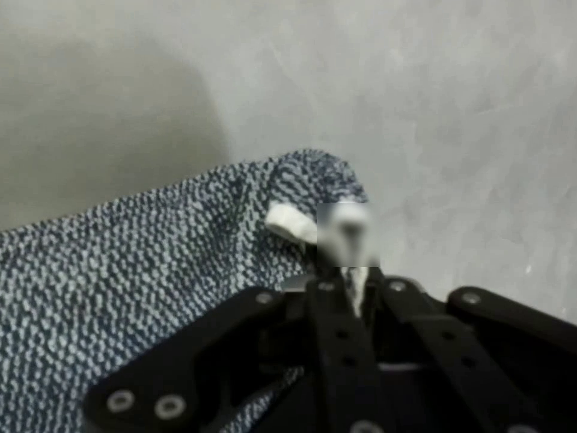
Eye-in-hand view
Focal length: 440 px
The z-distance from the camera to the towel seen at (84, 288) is 0.14 m.
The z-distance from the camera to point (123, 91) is 0.18 m.
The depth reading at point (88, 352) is 0.15 m.
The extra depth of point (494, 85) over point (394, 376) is 0.22 m.
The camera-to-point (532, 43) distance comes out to 0.33 m.
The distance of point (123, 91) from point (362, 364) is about 0.15 m.
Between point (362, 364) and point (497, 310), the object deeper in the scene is point (497, 310).
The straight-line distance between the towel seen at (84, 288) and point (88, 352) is 0.02 m.
